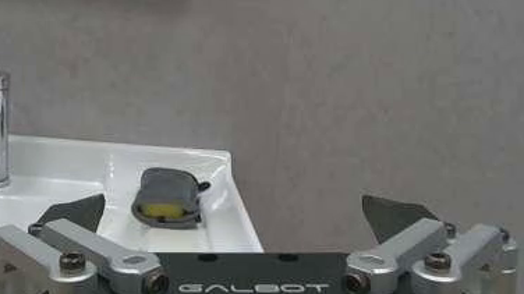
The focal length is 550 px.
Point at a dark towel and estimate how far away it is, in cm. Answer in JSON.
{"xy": [166, 197], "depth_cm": 81.2}
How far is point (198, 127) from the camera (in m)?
1.01
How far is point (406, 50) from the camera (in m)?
1.01
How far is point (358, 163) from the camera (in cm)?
103.7
